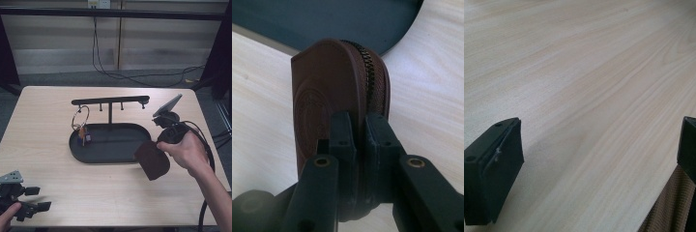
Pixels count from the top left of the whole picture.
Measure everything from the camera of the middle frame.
Question: In three-dimensional space, how far apart are the point at (x=423, y=115) and the point at (x=415, y=70)?
Answer: 5.0 centimetres

Question: The point at (x=399, y=167) is how far from the camera?
Answer: 7.2 centimetres

Question: How far from the camera would you say the point at (x=248, y=15) is?
Answer: 23.6 centimetres

Question: I'm checking: the point at (x=235, y=12) further than 10 centimetres from the camera? Answer yes or no.
Answer: yes

Question: How far from the camera would you say the point at (x=240, y=97) is?
Answer: 24.6 centimetres

Question: how far is the point at (x=240, y=97) from the point at (x=461, y=138) in real life
Answer: 26.0 centimetres

Question: Tell me how far into the scene the point at (x=423, y=115) sits, measured from the camera.
Answer: 23.8 centimetres

